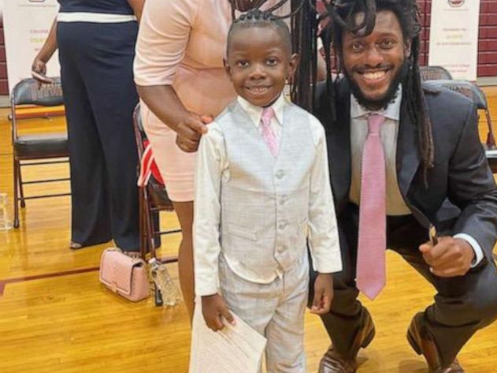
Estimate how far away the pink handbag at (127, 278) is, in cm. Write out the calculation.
Edge pixels: (104, 250), (147, 298)
Physical size ~ 28.9 cm
Apparent size = sqrt((147 - 104)**2 + (298 - 250)**2) = 64 px
Focal length ~ 610 px
Depth = focal length * physical size / apparent size = 610 * 28.9 / 64 = 275.5 cm
